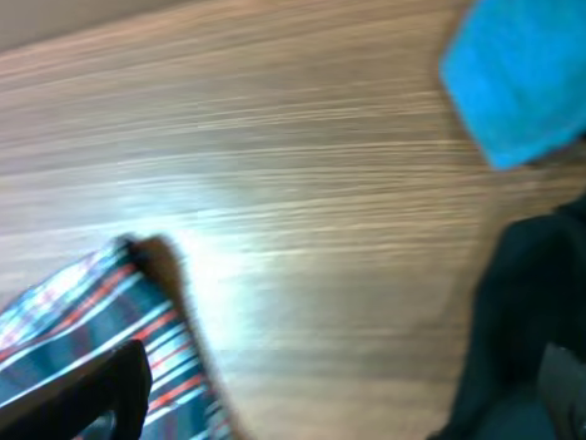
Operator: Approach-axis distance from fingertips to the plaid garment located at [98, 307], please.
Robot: 0.120 m
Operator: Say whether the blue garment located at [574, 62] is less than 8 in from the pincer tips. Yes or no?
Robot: yes
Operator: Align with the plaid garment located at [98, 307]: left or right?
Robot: left
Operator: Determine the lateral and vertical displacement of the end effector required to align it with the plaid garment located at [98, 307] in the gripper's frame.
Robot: left by 0.152 m, then down by 0.079 m
